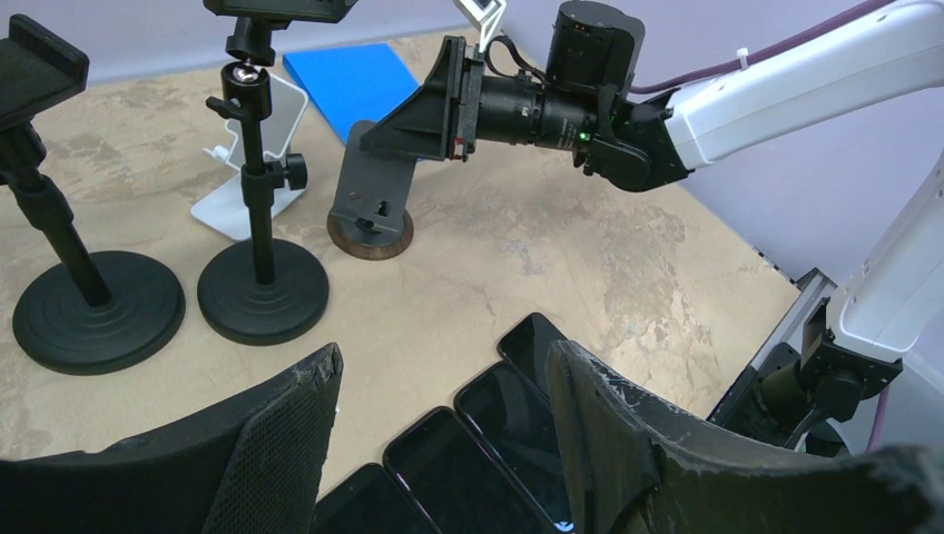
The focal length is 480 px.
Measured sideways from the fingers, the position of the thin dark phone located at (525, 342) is 5.6 cm to the right.
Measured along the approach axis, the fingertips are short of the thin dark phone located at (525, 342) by 19.6 cm.
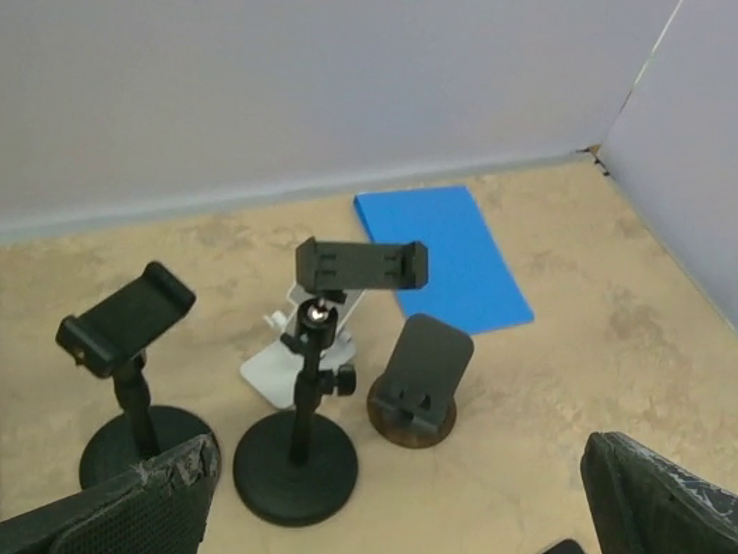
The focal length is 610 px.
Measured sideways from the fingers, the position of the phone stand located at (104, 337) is 17.9 cm to the left.
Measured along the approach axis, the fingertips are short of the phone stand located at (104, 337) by 14.5 cm.
